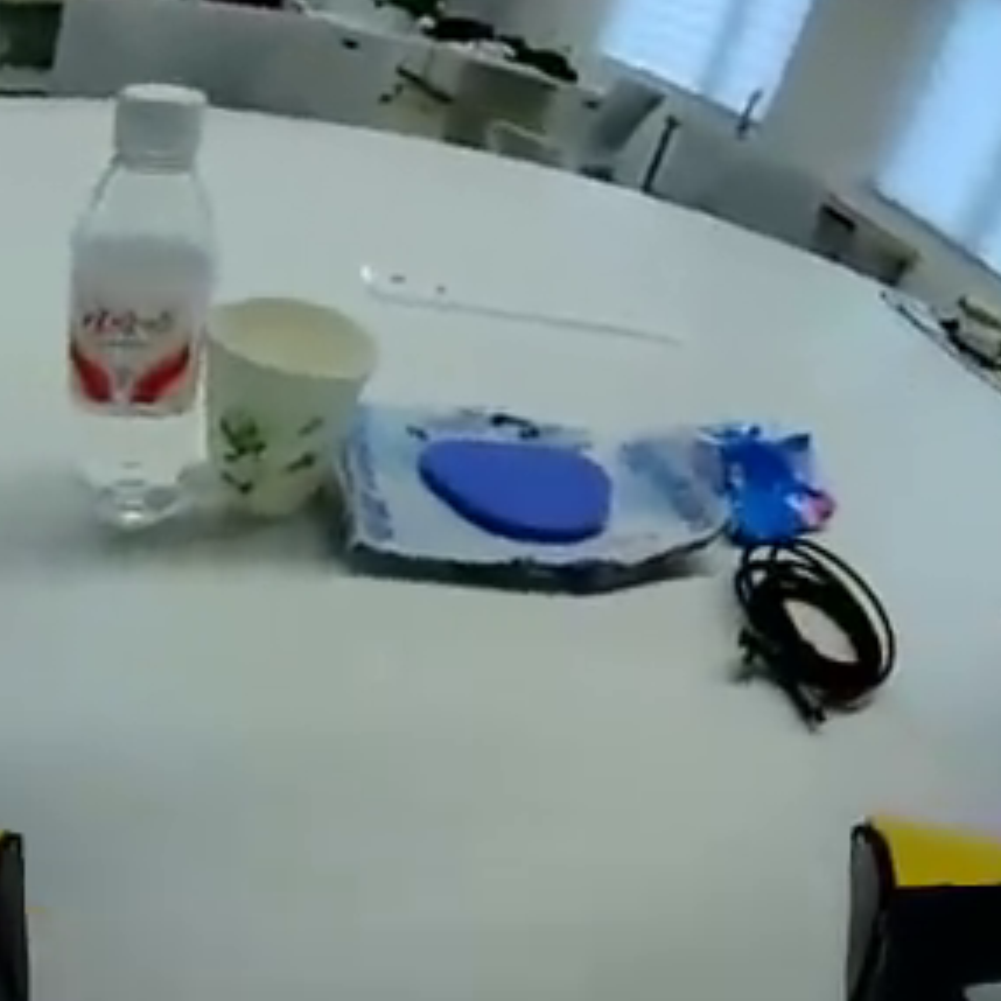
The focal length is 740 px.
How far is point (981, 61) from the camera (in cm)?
178.2
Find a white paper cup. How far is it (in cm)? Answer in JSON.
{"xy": [288, 362], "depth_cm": 30.0}
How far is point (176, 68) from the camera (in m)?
0.931
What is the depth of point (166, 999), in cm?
16.7
